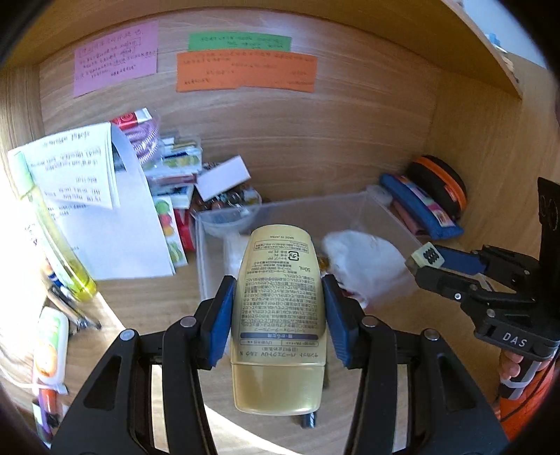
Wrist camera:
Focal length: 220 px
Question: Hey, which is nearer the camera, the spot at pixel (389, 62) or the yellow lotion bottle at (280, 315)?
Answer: The yellow lotion bottle at (280, 315)

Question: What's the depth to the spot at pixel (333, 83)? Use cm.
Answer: About 28.6 centimeters

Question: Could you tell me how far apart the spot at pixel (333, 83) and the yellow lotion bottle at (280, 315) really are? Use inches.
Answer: About 13.6 inches

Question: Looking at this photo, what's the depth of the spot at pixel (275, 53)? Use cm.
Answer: About 23.3 centimeters

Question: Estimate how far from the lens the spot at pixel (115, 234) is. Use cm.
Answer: About 20.2 centimeters

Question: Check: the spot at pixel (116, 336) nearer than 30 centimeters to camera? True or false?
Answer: True

